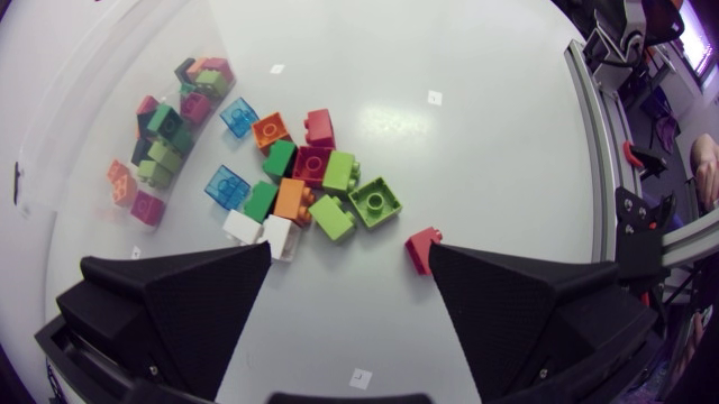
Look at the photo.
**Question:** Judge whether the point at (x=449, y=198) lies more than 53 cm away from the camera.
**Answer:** no

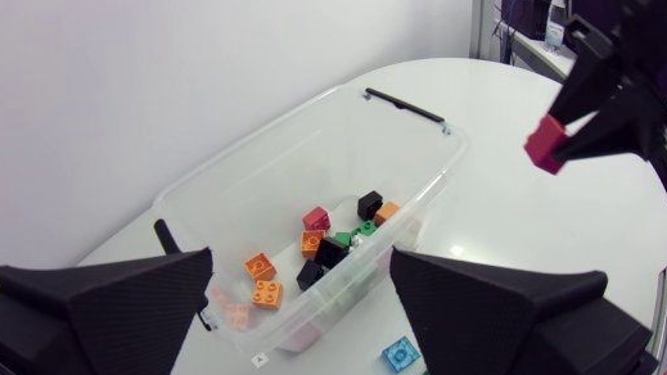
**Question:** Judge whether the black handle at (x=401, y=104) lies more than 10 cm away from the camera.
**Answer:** yes

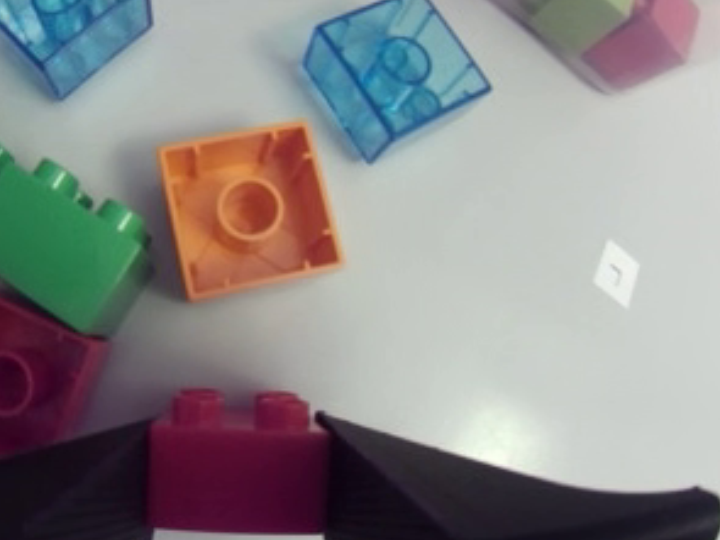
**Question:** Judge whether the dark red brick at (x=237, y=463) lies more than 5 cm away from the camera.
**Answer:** yes

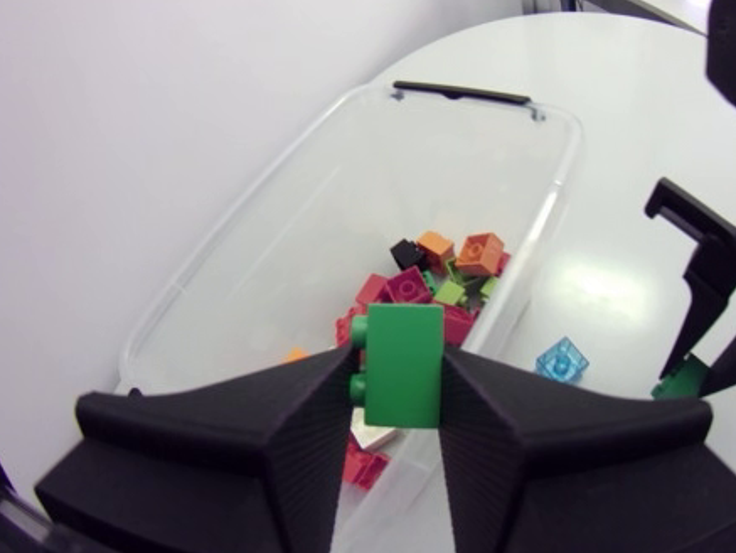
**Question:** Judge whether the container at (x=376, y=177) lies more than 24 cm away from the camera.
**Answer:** yes

